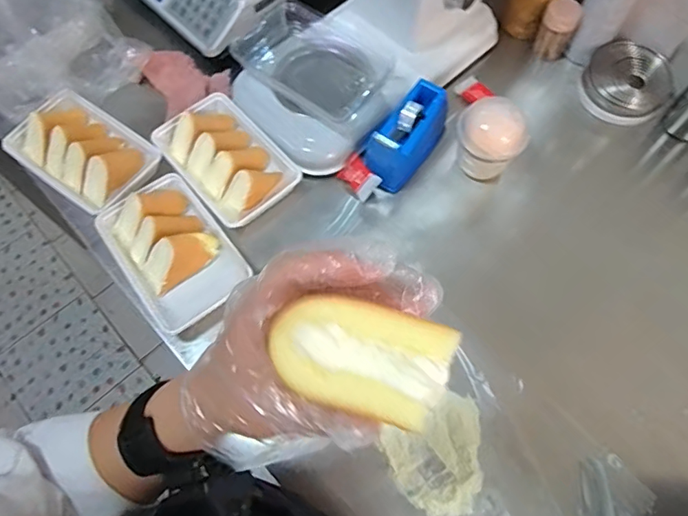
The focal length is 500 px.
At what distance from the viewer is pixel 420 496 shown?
54.1 cm

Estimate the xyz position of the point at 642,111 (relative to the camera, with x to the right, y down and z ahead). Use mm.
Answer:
(439, -215, 731)

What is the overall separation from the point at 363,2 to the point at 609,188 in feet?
1.747

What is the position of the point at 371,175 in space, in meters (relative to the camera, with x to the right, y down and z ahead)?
(0.037, -0.114, 0.681)

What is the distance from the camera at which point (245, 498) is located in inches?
11.93

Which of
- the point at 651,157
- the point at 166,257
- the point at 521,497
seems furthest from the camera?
the point at 651,157

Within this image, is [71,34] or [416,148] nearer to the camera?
[416,148]

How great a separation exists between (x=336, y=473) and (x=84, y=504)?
11.47 inches

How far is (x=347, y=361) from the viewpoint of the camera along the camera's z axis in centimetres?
20.0

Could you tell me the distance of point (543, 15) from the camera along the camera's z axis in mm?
752

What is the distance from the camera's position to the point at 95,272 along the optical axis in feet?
4.773

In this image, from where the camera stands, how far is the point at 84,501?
1.063 ft

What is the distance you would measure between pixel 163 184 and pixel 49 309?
977mm

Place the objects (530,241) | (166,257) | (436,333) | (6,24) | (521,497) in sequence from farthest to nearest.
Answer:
(530,241) > (6,24) > (166,257) > (521,497) > (436,333)

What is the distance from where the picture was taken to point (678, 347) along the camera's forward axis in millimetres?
747

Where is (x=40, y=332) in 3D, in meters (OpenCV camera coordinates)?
(-0.843, 0.208, 1.385)

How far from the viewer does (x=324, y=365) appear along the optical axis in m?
0.201

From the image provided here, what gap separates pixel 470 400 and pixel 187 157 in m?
0.495

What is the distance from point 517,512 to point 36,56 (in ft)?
2.844

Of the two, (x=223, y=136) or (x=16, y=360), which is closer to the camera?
(x=223, y=136)

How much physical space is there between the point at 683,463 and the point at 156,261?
717mm

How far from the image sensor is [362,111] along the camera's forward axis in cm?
70.5

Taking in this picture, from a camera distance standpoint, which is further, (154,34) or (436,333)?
(154,34)
